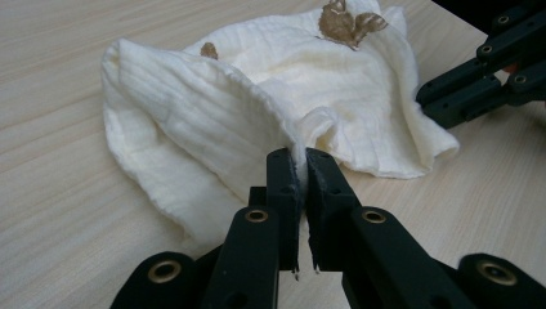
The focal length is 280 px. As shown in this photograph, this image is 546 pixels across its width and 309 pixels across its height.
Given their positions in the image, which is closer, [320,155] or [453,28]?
[320,155]

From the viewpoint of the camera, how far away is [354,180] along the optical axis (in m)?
0.17

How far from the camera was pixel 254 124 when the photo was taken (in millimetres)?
125

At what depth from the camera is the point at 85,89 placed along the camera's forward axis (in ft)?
0.55

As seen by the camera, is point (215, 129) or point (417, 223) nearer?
point (215, 129)

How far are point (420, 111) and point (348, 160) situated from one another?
6.3 centimetres

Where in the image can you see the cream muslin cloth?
[271,90]

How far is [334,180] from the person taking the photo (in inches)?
3.28

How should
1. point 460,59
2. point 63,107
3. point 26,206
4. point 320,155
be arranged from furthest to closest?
point 460,59, point 63,107, point 26,206, point 320,155

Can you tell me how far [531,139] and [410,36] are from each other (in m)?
0.14

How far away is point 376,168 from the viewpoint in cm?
17.0

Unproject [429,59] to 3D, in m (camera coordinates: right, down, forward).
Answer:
(0.145, -0.088, 0.258)

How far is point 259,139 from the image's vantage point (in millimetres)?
125

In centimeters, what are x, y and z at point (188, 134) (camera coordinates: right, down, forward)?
(-4.2, -1.0, 13.7)

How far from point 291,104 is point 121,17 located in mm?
146

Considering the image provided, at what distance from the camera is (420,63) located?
0.25m

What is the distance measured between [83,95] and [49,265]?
0.10 metres

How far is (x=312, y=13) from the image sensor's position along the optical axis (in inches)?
9.33
